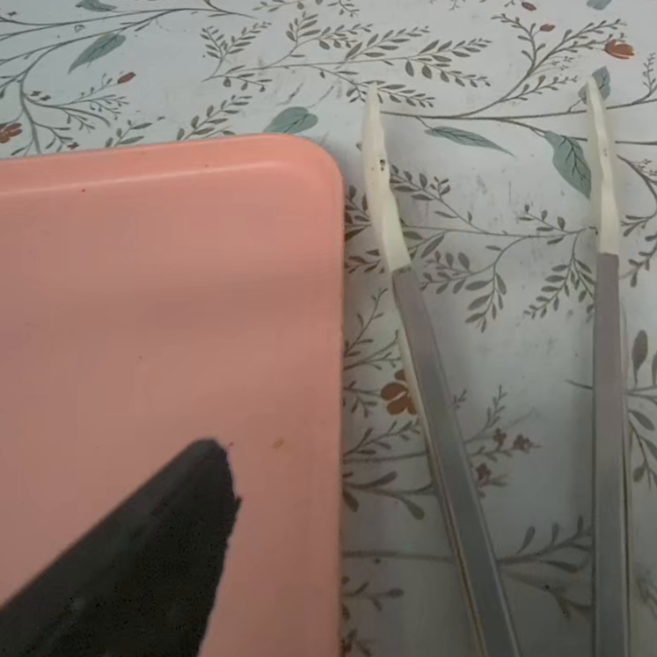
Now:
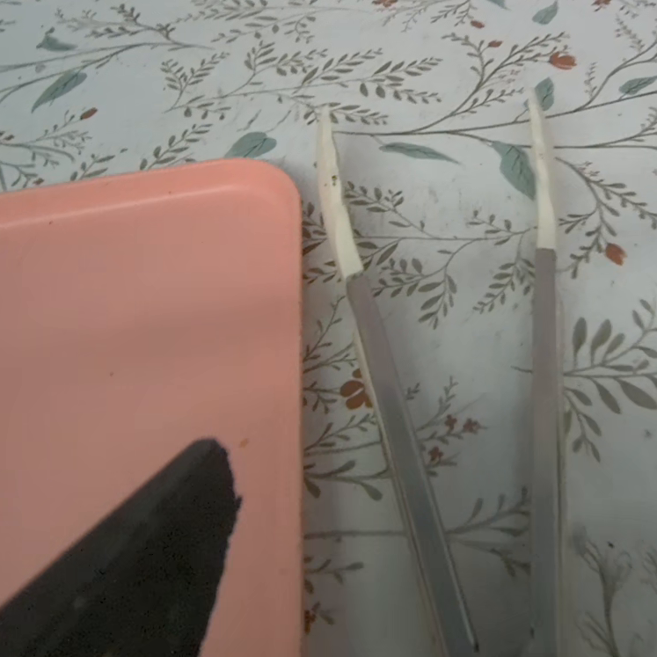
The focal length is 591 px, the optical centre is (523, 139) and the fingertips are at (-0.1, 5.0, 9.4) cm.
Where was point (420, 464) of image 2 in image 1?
[468, 481]
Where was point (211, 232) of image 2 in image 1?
[248, 210]
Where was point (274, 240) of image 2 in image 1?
[313, 223]
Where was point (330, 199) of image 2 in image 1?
[377, 183]
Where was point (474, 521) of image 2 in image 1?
[525, 551]
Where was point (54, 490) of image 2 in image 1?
[74, 478]
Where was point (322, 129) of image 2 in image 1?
[369, 109]
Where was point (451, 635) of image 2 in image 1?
out of view
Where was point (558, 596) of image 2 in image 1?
[619, 645]
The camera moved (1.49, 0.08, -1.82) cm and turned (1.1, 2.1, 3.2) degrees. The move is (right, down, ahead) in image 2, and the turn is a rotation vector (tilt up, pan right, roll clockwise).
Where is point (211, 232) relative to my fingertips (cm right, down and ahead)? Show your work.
Same point in image 1: (248, 210)
Lens distortion: small
Without the rotation = (248, 210) rotated by (-1.1, -2.1, -3.2) degrees = (225, 239)
Shift in x = 225 - 211 = 14 px
Pixels from centre = 225 - 523 = -298 px
Depth = (focal length * move right - pixels from centre * move ahead) / shift = (591 * 1.49 - (-298) * (-1.82)) / 14 = (880.59 - 542.36) / 14 = 338.23 / 14 = 24.2 cm
Right of the camera: about -12.8 cm
Down from the camera: about 3.6 cm
Offset = (right, down, depth) - fingertips = (-12.8, 3.6, 24.2) - (-0.1, 5.0, 9.4) = (-12.7, -1.4, 14.8) cm
Would closing now pinch that exact spot? no
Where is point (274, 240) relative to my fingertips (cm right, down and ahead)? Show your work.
Same point in image 1: (313, 223)
Lens distortion: small
Without the rotation = (313, 223) rotated by (-1.1, -2.1, -3.2) degrees = (293, 248)
Shift in x = 293 - 274 = 19 px
Pixels from centre = 293 - 523 = -230 px
Depth = (focal length * move right - pixels from centre * move ahead) / shift = (591 * 1.49 - (-230) * (-1.82)) / 19 = (880.59 - 418.6) / 19 = 461.99 / 19 = 24.3 cm
Right of the camera: about -10.2 cm
Down from the camera: about 3.9 cm
Offset = (right, down, depth) - fingertips = (-10.2, 3.9, 24.3) - (-0.1, 5.0, 9.4) = (-10.1, -1.1, 14.9) cm
Would closing now pinch that exact spot? no
